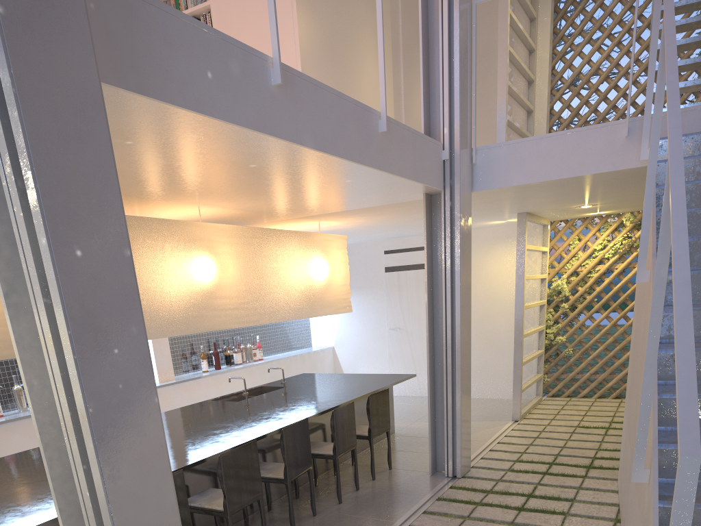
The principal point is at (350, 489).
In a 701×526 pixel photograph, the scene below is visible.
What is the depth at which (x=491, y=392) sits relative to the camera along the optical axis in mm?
4399

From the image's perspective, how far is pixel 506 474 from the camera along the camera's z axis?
8.76ft

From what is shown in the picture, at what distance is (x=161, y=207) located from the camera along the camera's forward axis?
2.22 m

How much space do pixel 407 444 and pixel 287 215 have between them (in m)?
1.36

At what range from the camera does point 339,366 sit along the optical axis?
4.98m

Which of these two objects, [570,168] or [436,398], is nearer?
[570,168]

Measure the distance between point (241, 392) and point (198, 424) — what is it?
0.83 m

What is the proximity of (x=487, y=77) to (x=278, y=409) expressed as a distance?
9.49ft

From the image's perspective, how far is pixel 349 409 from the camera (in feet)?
7.99

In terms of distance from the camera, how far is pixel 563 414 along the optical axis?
12.3 ft

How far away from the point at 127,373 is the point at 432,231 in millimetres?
1865

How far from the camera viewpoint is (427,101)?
7.36 ft

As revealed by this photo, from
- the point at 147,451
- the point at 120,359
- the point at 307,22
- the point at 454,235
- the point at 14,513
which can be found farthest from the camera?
the point at 307,22

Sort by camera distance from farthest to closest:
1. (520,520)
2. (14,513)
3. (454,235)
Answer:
(454,235), (520,520), (14,513)

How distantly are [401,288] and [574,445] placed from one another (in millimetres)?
2134

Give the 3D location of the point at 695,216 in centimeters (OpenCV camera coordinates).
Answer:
(102, -80, 166)

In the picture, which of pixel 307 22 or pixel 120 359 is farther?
pixel 307 22

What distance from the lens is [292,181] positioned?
190 centimetres

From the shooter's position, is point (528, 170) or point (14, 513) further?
point (528, 170)

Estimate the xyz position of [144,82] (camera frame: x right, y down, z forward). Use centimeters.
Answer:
(-37, -74, 102)

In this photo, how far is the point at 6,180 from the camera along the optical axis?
0.83 m

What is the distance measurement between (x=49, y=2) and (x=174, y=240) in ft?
4.53

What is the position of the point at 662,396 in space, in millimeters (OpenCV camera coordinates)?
(720, -214, 1300)
